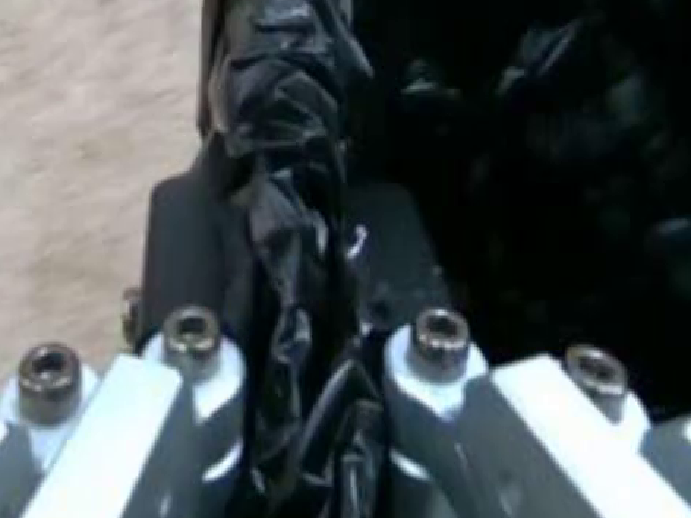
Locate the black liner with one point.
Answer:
[281, 126]

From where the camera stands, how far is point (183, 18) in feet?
1.50

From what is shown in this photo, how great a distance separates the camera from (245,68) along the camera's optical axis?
125 millimetres

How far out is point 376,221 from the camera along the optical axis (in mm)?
120

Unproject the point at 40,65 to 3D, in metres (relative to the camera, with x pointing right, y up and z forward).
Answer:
(-0.202, 0.096, 0.440)

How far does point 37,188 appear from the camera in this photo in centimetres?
40.9

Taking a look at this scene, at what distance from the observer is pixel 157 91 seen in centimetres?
43.8

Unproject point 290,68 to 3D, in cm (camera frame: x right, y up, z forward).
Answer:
(-1.0, 2.5, 12.5)

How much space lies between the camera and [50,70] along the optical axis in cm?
43.9

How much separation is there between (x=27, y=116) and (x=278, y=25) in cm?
35.5

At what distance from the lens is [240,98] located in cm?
12.2

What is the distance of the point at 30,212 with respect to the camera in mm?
402
